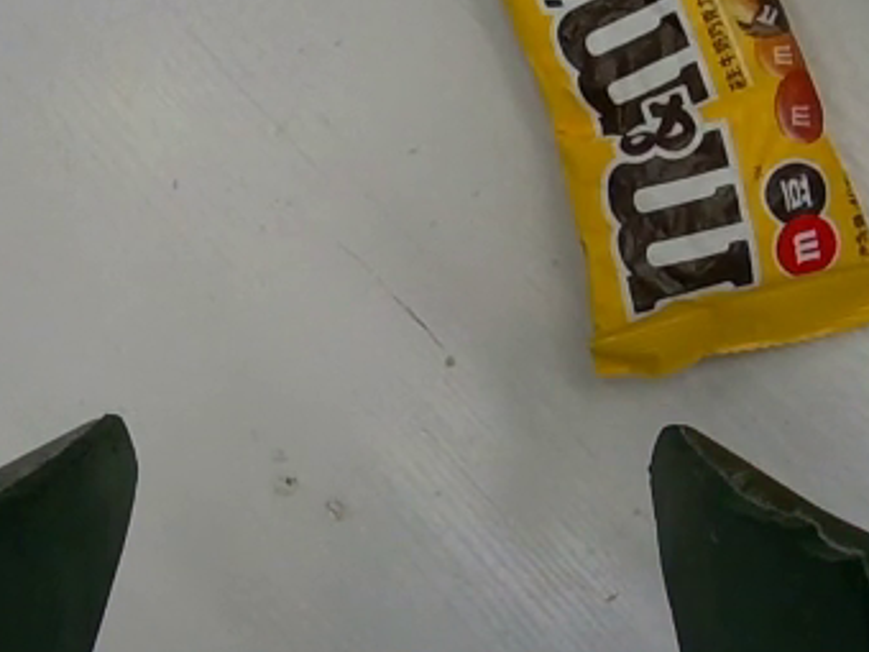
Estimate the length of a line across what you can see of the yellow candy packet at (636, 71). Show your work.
Real size ≈ 5.1 cm
Endpoints: (547, 101), (789, 21)
Size in the image = √((789 − 547)² + (101 − 21)²) = 255 px
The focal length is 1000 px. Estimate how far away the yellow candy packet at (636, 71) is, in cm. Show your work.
Depth = focal length × real size / size in the image = 1000 × 5.1 / 255 = 20.0 cm
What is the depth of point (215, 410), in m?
0.265
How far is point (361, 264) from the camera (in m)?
0.251
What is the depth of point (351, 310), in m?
0.251
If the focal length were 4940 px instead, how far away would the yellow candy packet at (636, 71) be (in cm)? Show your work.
Depth = focal length × real size / size in the image = 4940 × 5.1 / 255 = 98.8 cm
